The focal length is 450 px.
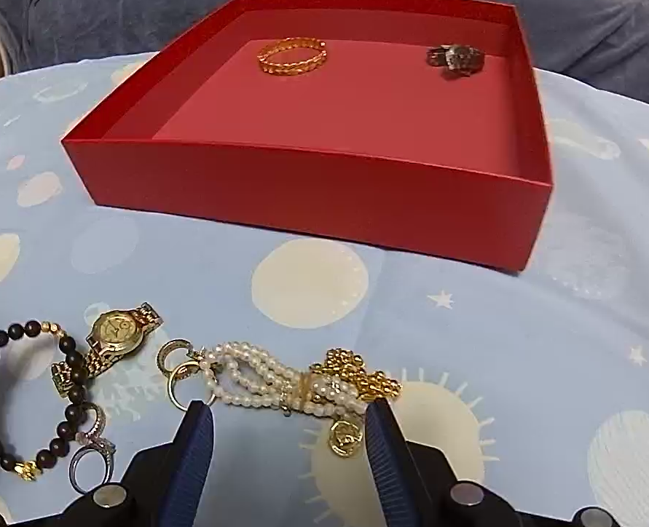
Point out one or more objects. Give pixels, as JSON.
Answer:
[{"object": "pearl bracelet", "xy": [264, 377]}]

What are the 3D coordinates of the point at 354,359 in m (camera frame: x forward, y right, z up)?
(0.168, 0.012, -0.036)

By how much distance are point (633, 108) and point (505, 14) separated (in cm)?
12.8

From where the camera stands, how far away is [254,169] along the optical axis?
7.43 inches

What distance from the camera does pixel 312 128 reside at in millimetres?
273

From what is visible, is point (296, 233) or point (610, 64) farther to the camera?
point (610, 64)

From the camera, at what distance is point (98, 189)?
23.1cm

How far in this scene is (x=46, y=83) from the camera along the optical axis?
0.40 meters

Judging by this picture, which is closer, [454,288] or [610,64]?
[454,288]

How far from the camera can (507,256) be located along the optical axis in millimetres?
182

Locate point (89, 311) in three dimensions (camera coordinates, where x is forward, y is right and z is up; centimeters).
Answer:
(19.3, -11.2, -2.2)

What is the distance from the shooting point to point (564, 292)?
0.18 meters

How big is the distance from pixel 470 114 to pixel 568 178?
0.261ft

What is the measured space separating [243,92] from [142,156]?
0.448 feet

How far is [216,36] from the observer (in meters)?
0.33

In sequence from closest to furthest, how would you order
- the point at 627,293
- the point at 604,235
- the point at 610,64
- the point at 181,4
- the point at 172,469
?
the point at 172,469
the point at 627,293
the point at 604,235
the point at 610,64
the point at 181,4

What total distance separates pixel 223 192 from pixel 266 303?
5.7 centimetres

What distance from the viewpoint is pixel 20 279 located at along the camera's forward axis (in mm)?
212
